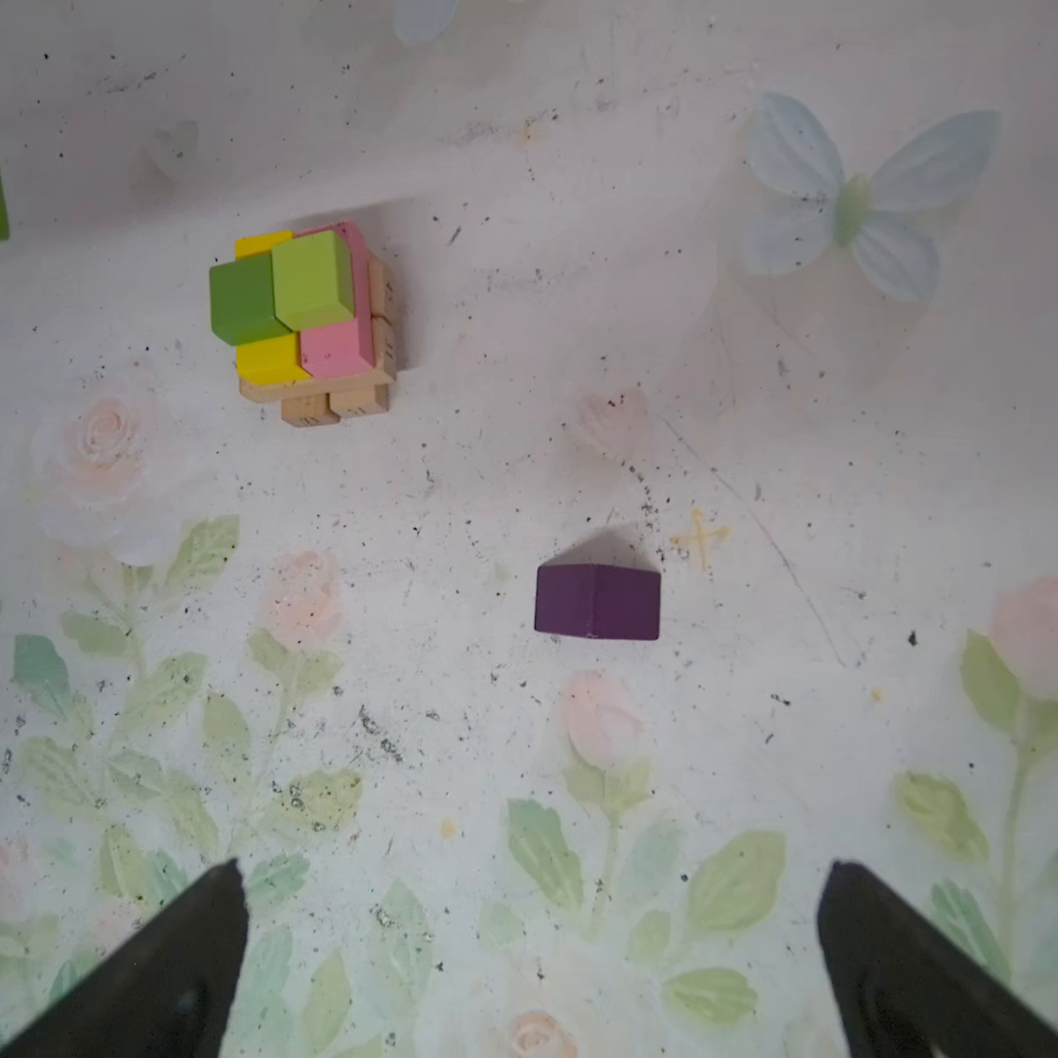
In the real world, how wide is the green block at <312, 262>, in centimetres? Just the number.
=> 3.3
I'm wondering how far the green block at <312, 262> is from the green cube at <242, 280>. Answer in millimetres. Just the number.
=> 34
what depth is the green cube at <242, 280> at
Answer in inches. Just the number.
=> 10.0
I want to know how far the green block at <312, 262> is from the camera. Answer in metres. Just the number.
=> 0.248
